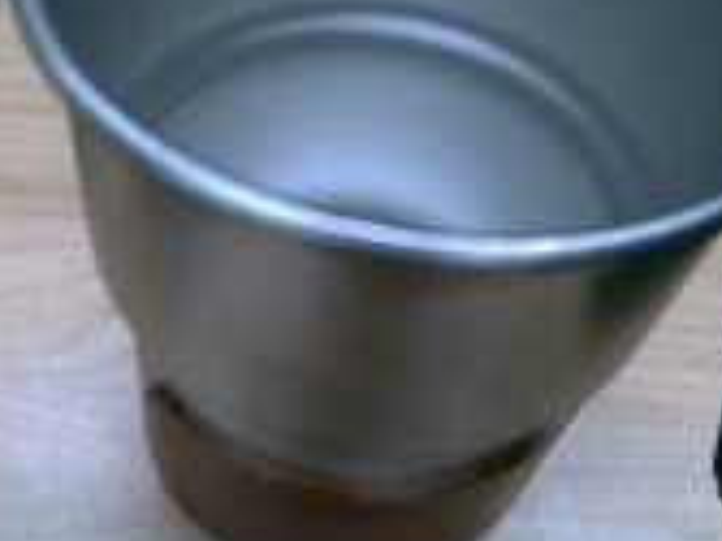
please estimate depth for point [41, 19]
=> approximately 0.075 meters
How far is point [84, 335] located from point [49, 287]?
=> approximately 0.012 meters
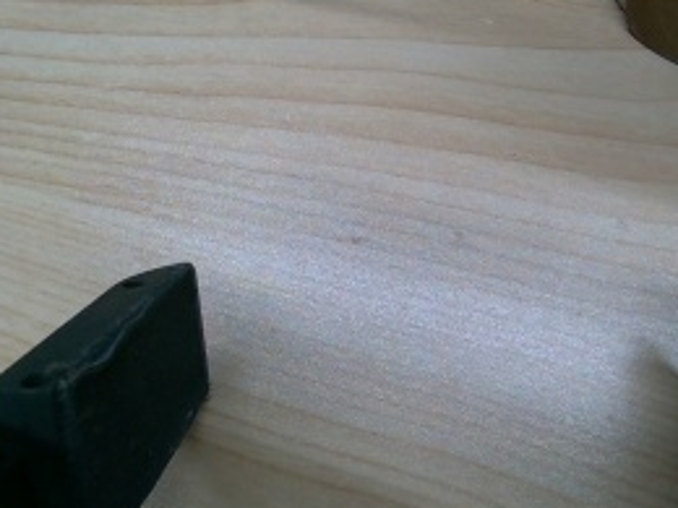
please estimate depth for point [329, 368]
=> approximately 0.101 meters
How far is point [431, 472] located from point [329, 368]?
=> approximately 0.025 meters
